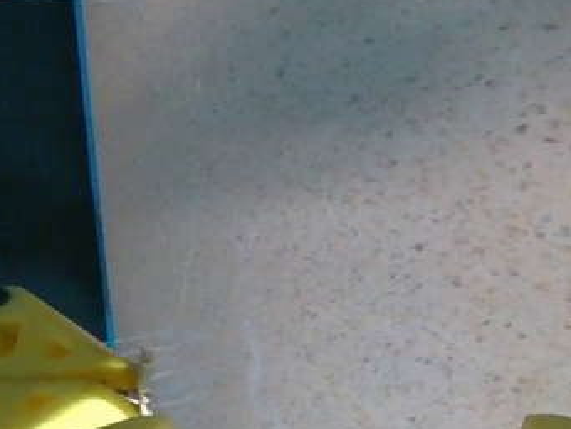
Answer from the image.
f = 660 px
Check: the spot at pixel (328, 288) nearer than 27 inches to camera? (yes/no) Yes.
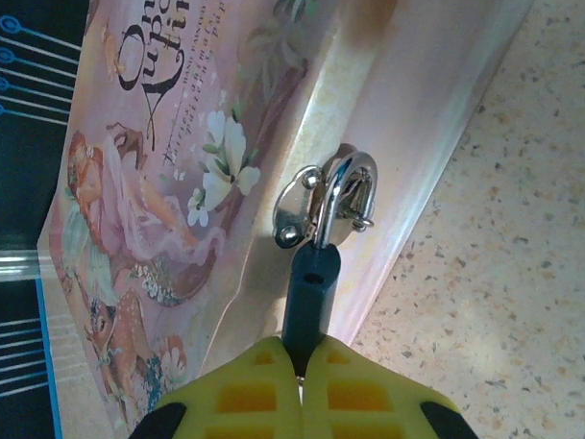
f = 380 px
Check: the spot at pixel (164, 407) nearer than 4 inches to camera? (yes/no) Yes.
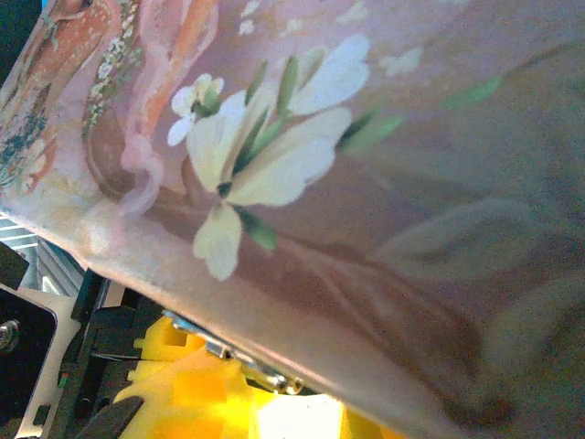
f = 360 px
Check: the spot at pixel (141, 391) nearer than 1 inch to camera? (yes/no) No.
